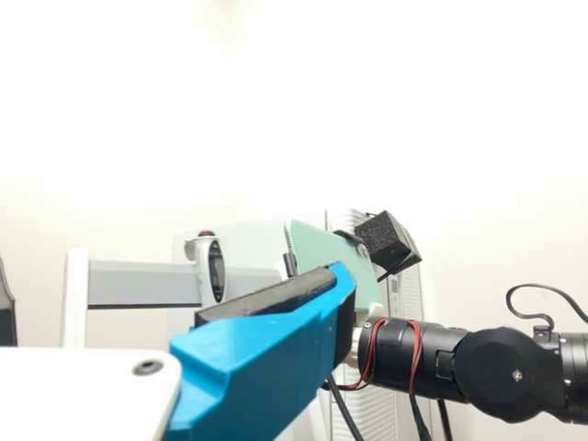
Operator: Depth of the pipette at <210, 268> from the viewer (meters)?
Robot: 0.461 meters
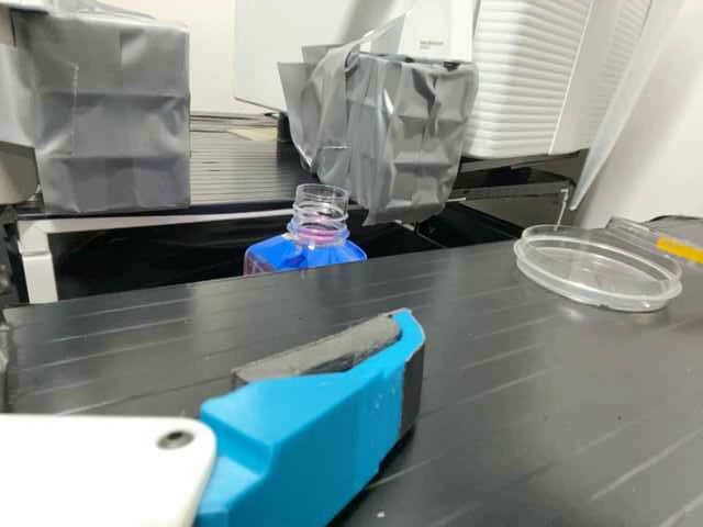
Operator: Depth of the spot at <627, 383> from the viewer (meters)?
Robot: 0.202 meters
